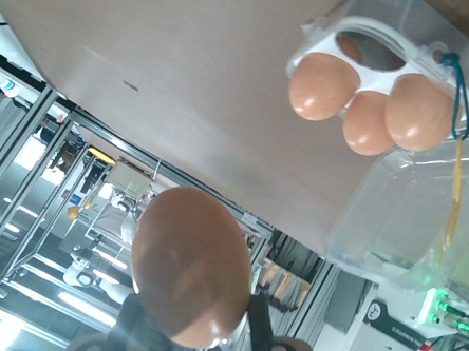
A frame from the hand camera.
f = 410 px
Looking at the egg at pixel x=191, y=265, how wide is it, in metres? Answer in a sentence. The real-world width of the egg at pixel x=191, y=265 is close to 0.044m.
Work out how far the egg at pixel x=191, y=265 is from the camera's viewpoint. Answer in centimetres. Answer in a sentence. From where the picture was taken, the egg at pixel x=191, y=265 is about 14.4cm away.
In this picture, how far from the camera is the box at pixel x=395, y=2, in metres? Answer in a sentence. The range from the camera to the box at pixel x=395, y=2 is 0.213m.
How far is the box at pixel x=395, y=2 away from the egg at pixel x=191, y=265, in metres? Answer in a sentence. Measured point to point, the box at pixel x=395, y=2 and the egg at pixel x=191, y=265 are 0.172m apart.
